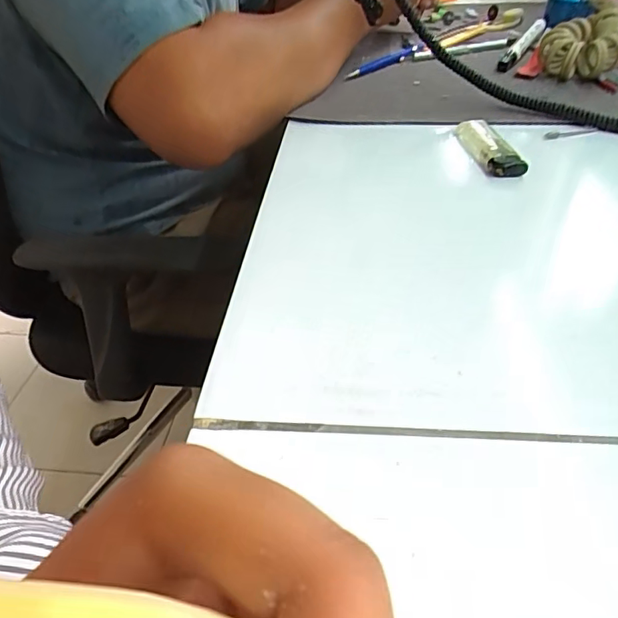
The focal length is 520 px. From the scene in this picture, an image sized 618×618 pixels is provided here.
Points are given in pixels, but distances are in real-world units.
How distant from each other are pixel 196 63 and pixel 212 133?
53mm

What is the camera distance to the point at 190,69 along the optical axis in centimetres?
38.1

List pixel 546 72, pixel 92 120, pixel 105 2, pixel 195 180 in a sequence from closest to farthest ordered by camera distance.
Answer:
pixel 105 2 → pixel 546 72 → pixel 92 120 → pixel 195 180

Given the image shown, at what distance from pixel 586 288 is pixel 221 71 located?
1.300m

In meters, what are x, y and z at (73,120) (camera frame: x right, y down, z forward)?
(-0.257, -0.206, 0.562)

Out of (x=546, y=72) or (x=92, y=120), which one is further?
(x=92, y=120)

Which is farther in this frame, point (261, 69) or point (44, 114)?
point (44, 114)

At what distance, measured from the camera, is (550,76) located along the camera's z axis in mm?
468

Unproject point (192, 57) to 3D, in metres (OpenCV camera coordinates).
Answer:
(-0.085, -0.185, 0.377)

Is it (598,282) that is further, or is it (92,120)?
(598,282)

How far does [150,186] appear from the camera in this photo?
0.653m

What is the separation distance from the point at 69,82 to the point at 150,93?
175 mm

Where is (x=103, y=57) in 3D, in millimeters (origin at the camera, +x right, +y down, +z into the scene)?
(-156, -192, 392)

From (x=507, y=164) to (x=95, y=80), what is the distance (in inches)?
13.18

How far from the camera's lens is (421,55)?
0.532m

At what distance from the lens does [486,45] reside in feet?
1.790

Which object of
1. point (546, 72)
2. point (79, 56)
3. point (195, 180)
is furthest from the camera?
point (195, 180)

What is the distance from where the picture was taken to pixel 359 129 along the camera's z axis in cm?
46.0

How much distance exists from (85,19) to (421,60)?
0.325m

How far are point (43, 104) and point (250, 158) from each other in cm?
23.3

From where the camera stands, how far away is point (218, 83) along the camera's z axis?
38.3cm

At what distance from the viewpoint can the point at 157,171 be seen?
627 mm

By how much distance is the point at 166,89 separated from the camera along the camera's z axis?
39.5 centimetres
